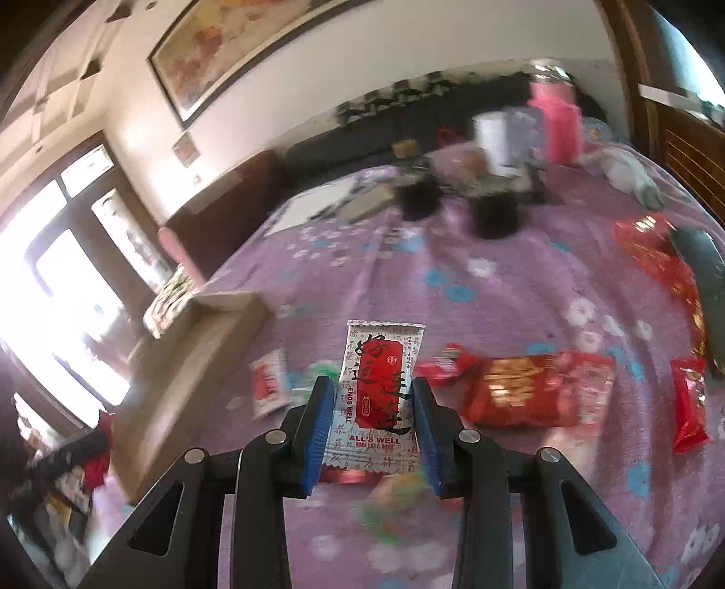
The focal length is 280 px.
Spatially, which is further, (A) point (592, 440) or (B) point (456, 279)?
(B) point (456, 279)

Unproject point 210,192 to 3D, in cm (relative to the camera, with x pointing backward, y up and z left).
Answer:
(-127.8, 67.0, 88.6)

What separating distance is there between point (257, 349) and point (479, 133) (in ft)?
1.32

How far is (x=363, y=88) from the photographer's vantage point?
48.47 inches

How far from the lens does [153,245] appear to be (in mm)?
2516

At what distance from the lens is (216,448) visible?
8.59 inches

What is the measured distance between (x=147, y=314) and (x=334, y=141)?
2.30 meters

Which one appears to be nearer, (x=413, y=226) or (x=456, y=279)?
(x=456, y=279)

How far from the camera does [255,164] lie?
1532mm

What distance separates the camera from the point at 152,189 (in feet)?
7.36

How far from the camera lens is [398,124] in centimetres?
119.8

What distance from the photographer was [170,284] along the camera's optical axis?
7.283 ft

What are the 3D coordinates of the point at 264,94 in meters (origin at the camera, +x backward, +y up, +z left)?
(-1.371, 1.486, 0.715)

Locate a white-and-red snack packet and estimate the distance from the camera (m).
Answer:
(377, 393), 0.114 m

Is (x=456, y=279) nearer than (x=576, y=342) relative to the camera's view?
No

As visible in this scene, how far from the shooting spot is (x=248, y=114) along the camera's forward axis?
151.0cm

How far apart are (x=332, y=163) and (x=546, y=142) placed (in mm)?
1438

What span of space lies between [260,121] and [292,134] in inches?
11.76
